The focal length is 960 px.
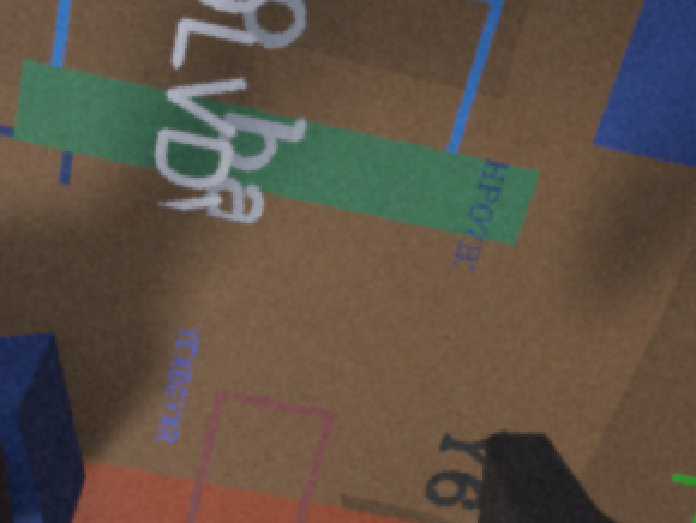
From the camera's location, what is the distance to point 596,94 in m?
0.148

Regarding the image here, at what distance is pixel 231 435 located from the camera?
16.7cm

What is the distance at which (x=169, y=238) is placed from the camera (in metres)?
0.152

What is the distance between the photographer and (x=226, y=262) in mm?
154

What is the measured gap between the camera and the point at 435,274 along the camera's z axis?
0.157m

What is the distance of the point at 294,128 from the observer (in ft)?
0.480

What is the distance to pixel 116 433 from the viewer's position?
6.49 inches

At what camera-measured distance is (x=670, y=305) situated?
16.3 cm
